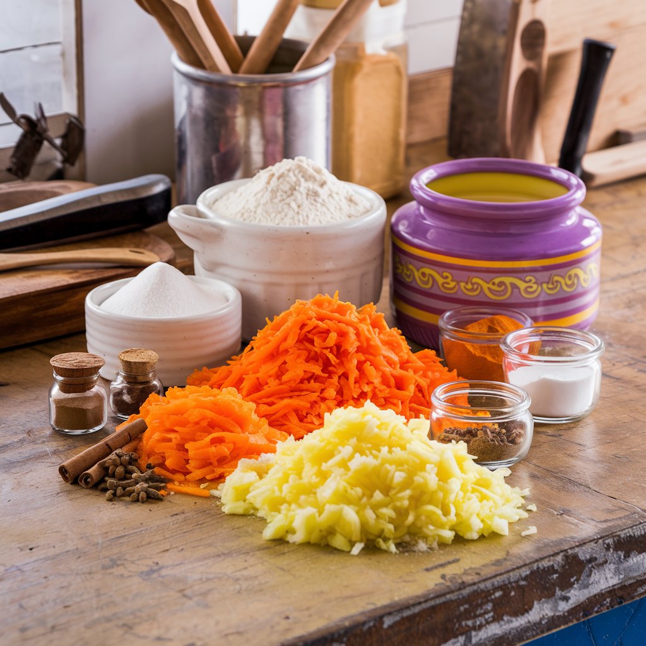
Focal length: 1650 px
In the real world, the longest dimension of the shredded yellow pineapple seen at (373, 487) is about 18.0 centimetres.
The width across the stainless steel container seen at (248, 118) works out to 13.5 centimetres.
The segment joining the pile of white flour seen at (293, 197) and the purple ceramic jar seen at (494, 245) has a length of 15.1 centimetres.
